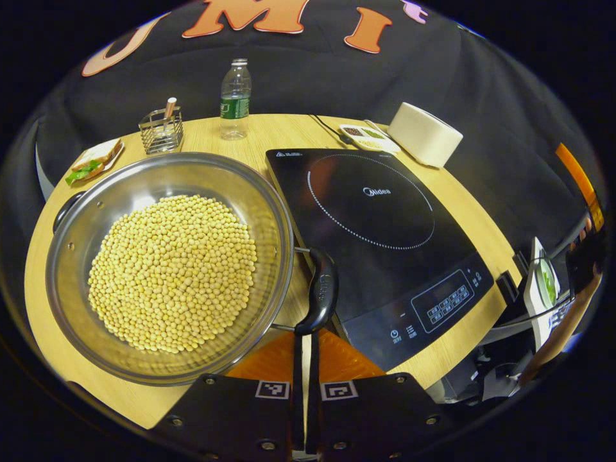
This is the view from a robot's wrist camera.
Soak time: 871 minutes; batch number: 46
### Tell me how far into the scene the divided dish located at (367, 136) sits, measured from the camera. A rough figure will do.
approximately 484 mm

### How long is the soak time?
871 minutes

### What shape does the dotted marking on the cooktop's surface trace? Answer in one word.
Circle

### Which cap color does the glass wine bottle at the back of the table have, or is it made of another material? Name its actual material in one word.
Plastic

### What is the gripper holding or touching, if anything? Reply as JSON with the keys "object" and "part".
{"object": "pot", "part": "handle"}

